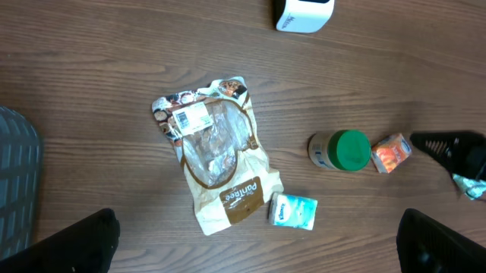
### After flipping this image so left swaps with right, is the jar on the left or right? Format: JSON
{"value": "left"}

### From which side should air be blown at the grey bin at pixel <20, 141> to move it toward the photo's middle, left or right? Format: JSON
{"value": "left"}

